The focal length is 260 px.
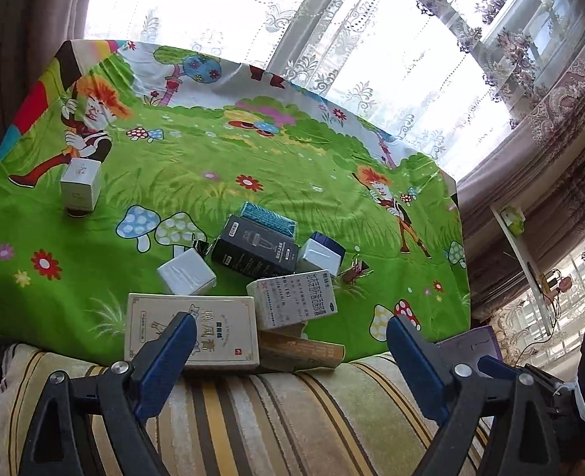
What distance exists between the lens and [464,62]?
0.561 metres

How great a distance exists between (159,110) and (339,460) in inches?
21.30

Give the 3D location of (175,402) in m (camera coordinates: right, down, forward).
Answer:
(-0.077, 0.108, 0.130)

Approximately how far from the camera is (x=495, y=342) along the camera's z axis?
0.447 m

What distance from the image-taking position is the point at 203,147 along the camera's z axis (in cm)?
37.0

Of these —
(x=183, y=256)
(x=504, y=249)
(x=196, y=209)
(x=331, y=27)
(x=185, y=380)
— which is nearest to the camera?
(x=185, y=380)

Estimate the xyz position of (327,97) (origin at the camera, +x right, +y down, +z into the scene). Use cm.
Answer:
(10.3, -41.6, 67.5)

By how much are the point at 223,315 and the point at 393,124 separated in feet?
2.794

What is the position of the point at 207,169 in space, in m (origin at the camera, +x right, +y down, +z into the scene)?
(-0.122, -0.099, 0.344)

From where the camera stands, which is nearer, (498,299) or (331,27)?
(331,27)

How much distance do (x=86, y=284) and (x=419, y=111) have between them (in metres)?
0.982

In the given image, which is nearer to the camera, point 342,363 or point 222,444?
point 222,444

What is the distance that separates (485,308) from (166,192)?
6.475 ft

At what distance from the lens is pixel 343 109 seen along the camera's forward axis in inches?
26.42

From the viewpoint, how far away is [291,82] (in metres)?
0.590

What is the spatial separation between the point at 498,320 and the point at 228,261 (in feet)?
6.572

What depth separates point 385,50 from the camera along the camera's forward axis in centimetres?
56.7

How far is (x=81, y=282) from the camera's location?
17.7 cm

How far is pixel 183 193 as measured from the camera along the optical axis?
297 millimetres

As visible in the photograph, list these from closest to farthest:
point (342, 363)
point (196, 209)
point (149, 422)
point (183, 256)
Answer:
1. point (149, 422)
2. point (183, 256)
3. point (342, 363)
4. point (196, 209)

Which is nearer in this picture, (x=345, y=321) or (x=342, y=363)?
(x=342, y=363)

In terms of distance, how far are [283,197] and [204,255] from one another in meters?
0.172

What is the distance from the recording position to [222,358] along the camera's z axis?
0.154 meters
